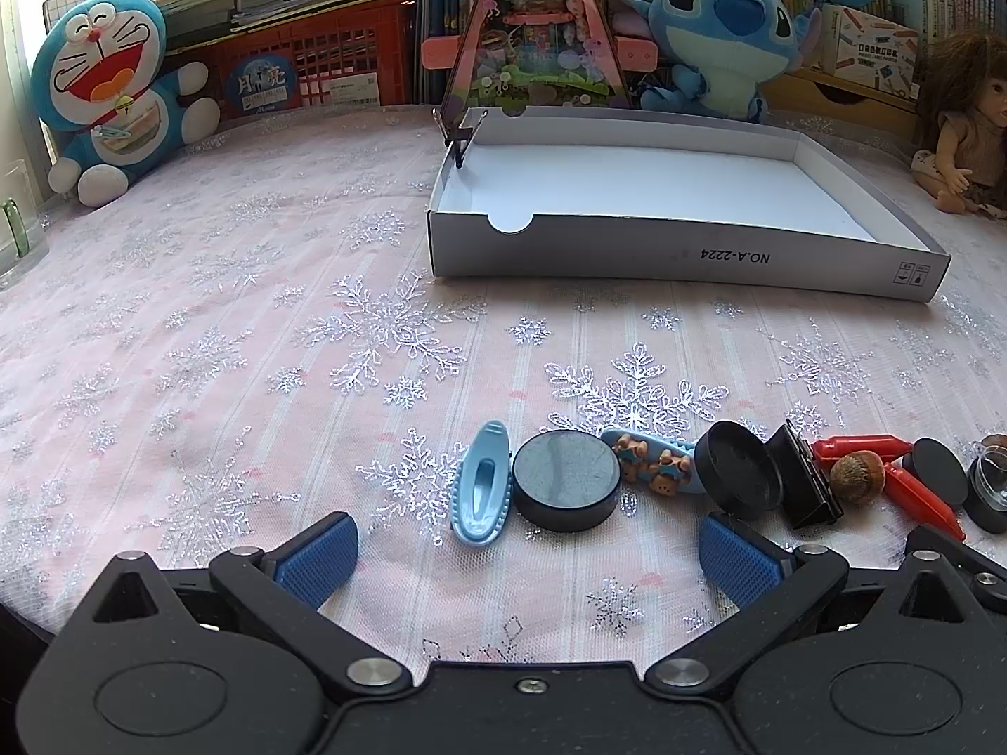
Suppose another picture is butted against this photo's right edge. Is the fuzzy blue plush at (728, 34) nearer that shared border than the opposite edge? yes
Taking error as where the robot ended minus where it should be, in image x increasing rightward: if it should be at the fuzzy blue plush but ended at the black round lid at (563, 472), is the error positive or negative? negative
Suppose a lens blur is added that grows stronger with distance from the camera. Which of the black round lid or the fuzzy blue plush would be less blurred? the black round lid
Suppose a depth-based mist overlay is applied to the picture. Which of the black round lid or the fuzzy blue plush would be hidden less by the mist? the black round lid
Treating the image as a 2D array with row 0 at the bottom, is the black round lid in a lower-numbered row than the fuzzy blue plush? yes
